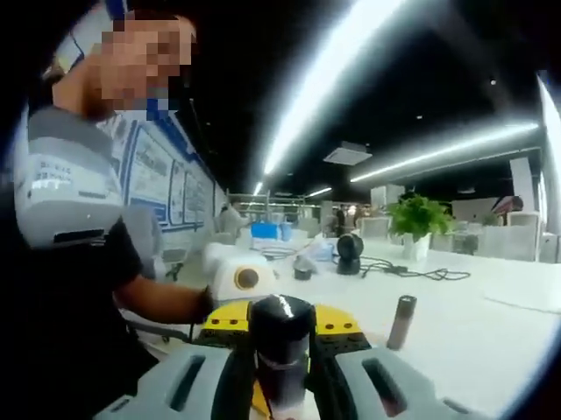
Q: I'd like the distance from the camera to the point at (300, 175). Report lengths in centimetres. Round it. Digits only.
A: 560
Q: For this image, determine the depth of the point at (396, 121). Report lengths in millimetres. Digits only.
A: 2537
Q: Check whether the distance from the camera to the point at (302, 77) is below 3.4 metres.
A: Yes.
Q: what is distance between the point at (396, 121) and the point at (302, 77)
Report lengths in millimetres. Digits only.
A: 1820
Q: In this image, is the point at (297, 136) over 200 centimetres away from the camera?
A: Yes.
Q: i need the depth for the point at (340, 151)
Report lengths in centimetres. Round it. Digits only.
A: 384
